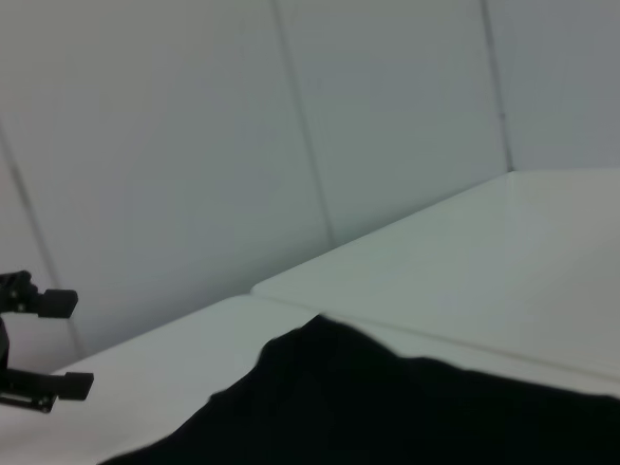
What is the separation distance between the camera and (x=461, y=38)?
3.533 ft

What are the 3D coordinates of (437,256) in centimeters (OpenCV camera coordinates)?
(16.0, 3.0, 80.1)

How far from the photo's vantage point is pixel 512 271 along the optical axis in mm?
692

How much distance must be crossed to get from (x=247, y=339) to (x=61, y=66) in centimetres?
38.5

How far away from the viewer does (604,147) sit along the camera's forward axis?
102.4 centimetres

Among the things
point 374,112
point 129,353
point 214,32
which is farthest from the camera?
point 374,112

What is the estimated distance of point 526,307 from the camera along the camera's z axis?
59.2 centimetres

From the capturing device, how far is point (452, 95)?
3.542ft

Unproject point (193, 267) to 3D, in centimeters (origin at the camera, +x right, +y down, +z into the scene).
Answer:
(-15.7, 4.8, 86.4)

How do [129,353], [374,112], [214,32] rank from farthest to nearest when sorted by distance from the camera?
[374,112] > [214,32] > [129,353]

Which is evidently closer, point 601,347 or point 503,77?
point 601,347

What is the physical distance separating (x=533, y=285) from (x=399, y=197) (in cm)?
42.7

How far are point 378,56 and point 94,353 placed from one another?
594mm

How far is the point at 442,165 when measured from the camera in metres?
1.085

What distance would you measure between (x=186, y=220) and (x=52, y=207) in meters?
0.167

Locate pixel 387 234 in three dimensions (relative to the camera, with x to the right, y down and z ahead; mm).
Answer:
(116, 2, 961)

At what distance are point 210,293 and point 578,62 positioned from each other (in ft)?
2.184

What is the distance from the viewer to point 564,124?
3.483 feet

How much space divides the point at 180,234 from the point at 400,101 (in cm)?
41.9

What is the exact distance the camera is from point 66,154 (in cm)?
75.9

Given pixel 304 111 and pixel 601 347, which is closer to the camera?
pixel 601 347

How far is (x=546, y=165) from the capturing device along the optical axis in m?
1.115

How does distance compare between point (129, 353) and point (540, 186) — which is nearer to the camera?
point (129, 353)
